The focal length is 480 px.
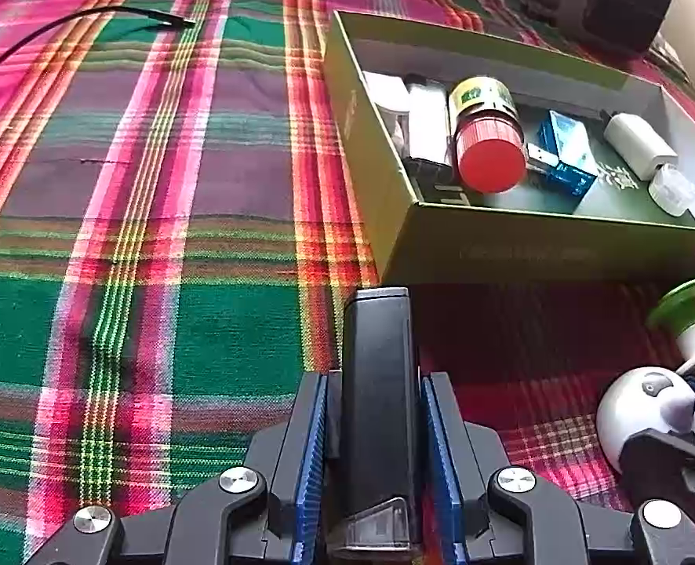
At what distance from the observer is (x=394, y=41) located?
231mm

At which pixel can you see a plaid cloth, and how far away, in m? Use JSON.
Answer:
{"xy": [74, 279], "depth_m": 0.135}

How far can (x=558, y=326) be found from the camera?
0.537 feet

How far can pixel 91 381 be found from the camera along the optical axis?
0.118 metres

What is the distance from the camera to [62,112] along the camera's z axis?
0.595 feet

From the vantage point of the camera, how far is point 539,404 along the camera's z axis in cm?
14.2

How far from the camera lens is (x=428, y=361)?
14.4 centimetres

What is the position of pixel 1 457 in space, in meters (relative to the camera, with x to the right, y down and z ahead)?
(-0.092, 0.047, 0.098)

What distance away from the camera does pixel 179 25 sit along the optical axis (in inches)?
9.65

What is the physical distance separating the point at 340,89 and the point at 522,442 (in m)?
0.160

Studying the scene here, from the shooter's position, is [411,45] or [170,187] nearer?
[170,187]

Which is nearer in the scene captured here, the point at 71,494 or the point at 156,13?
the point at 71,494

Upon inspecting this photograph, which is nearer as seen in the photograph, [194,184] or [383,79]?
[194,184]

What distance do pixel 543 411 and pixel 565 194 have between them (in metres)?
0.118

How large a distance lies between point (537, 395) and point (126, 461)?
12.3 cm

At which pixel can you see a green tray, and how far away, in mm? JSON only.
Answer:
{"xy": [568, 252], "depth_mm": 156}

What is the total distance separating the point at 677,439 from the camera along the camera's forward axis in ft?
0.351

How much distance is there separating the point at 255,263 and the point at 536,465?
108mm

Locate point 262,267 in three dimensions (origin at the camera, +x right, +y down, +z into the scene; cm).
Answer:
(-2.7, -0.5, 15.3)
